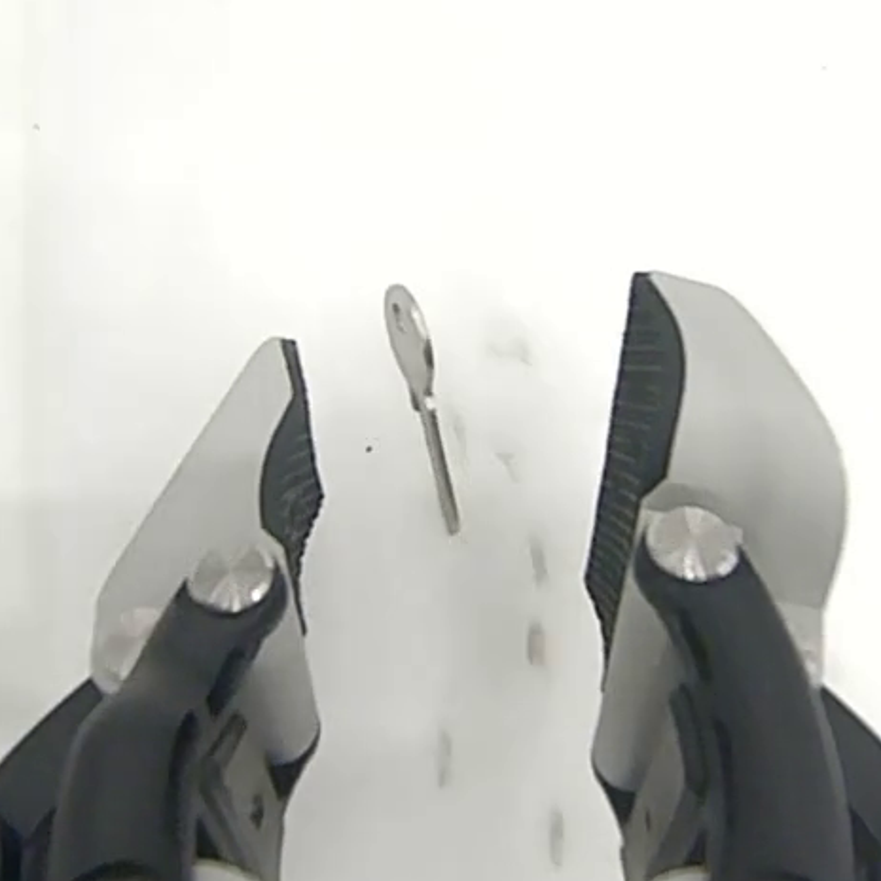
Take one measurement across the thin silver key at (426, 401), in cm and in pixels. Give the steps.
Real size ≈ 4.1 cm
Edge pixels: (394, 284), (460, 522)
Size in pixels = √((460 − 394)² + (522 − 284)²) = 247 px
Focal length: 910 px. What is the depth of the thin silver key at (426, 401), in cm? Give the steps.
Depth = focal length × real size ÷ size in pixels = 910 × 4.1 ÷ 247 = 15.1 cm
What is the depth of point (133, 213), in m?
0.156
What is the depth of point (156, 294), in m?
0.153
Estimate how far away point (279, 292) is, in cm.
15.5
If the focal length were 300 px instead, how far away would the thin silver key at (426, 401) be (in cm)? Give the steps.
Depth = focal length × real size ÷ size in pixels = 300 × 4.1 ÷ 247 = 5.0 cm
